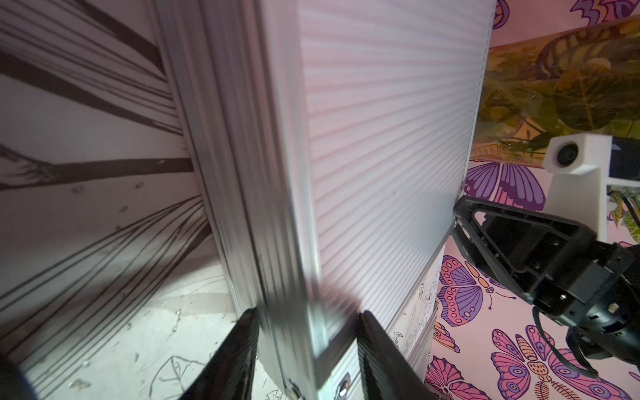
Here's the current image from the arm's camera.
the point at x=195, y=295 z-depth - 0.104 metres
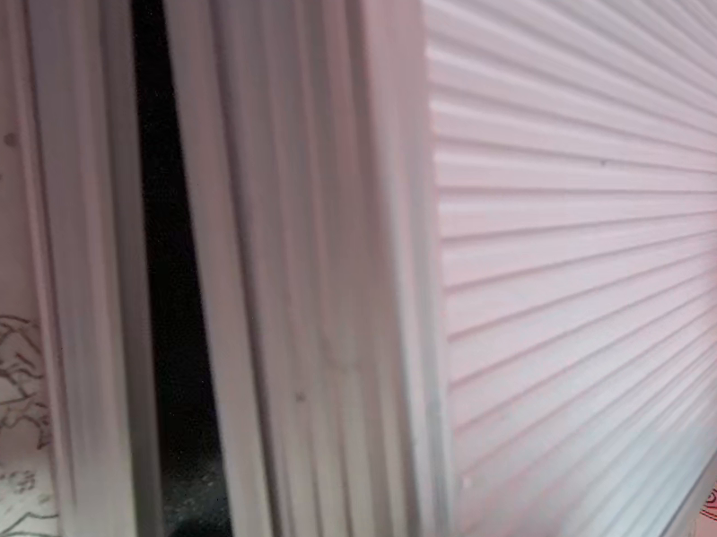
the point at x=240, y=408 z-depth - 0.072 metres
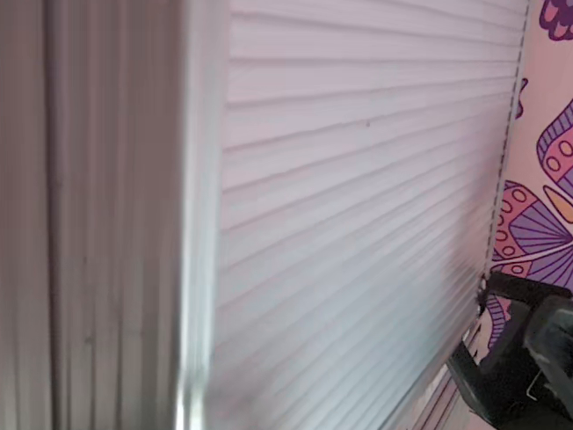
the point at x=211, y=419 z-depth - 0.085 metres
